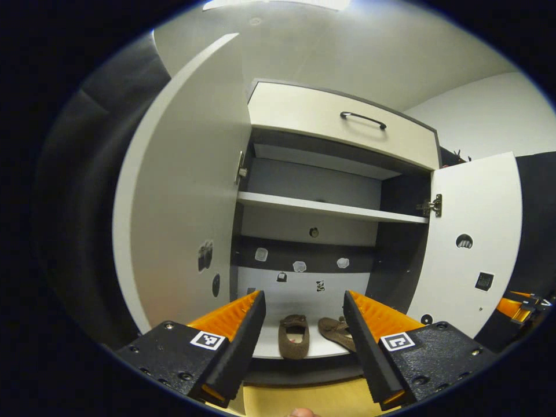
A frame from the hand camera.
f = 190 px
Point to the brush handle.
Brush handle not visible
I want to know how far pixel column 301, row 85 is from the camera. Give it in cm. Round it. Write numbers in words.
Thirty-three centimetres
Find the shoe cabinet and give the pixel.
column 330, row 207
